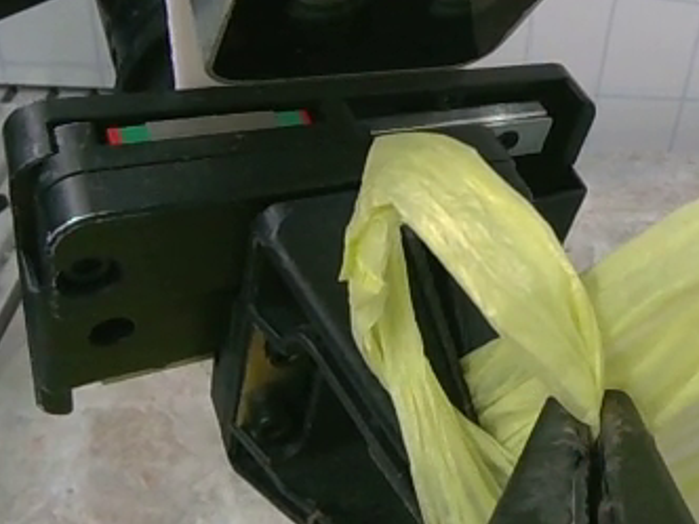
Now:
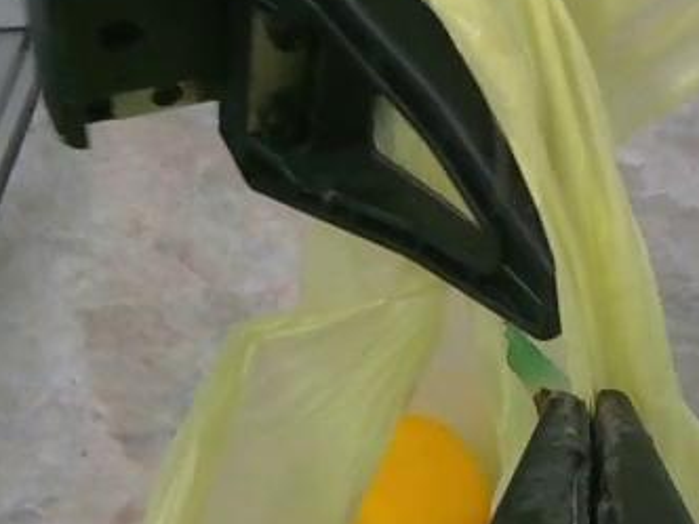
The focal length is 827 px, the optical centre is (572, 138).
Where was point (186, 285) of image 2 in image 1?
[200, 393]
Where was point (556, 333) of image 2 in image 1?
moved
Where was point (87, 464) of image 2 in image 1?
out of view
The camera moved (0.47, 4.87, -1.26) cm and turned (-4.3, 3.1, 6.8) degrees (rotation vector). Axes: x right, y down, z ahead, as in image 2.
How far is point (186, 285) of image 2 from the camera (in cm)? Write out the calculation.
In image 1: (200, 393)
Lens distortion: small
With the camera's turn undone = (200, 393) rotated by (4.3, -3.1, -6.8) degrees = (184, 377)
Disparity in y = 377 - 285 = 92 px
Pixels from centre = 377 - 138 = 239 px
Depth = (focal length * move down - pixels from centre * move ahead) / disparity = (827 * 4.87 - 239 * (-1.26)) / 92 = (4027.49 - (-301.14)) / 92 = 4328.63 / 92 = 47.1 cm
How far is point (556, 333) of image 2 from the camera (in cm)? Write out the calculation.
In image 1: it moved, so can't triangulate
Depth ~ 11.7 cm
